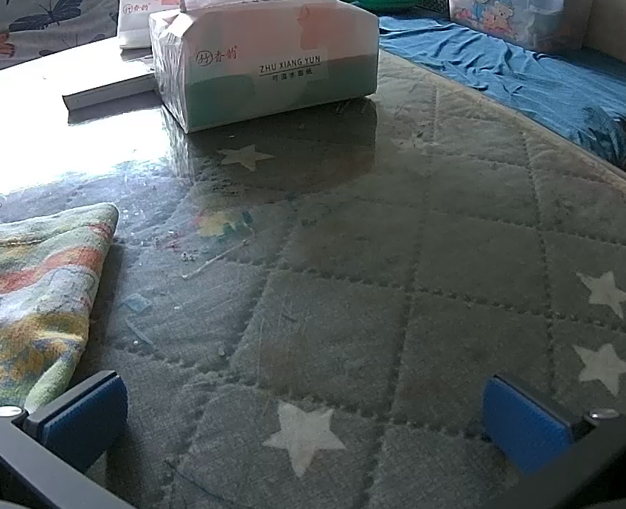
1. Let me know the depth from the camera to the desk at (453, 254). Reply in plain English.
The distance from the camera to the desk at (453, 254) is 209 millimeters.
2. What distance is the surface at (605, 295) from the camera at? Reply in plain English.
The camera sees the surface at (605, 295) at a depth of 189 millimeters.
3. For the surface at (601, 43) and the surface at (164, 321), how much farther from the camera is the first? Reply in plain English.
The difference in camera distance, the surface at (601, 43) minus the surface at (164, 321), is 1205 millimeters.
